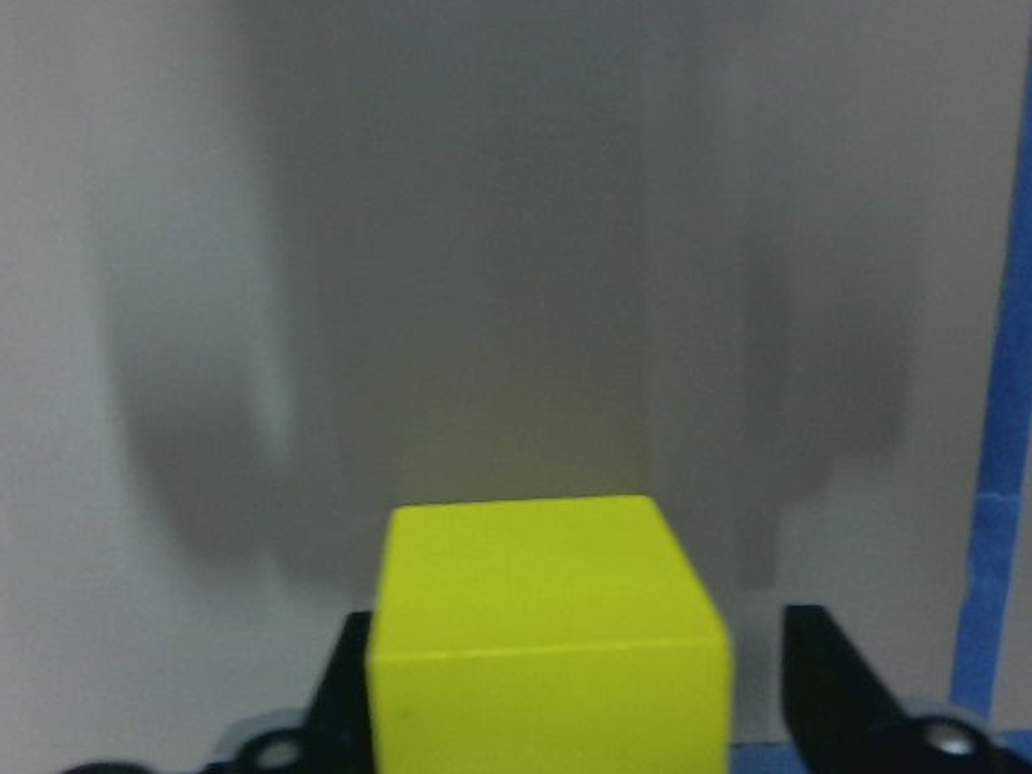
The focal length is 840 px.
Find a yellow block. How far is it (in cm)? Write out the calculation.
Location: (548, 629)
Endpoints: (370, 634), (726, 634)
Size in pixels = 726 − 370 = 356 px
Real size ≈ 4.9 cm
Distance from the camera = focal length × real size / size in pixels = 840 × 4.9 / 356 = 11.6 cm
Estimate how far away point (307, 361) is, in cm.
15.4
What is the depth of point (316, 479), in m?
0.159
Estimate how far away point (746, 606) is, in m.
0.171
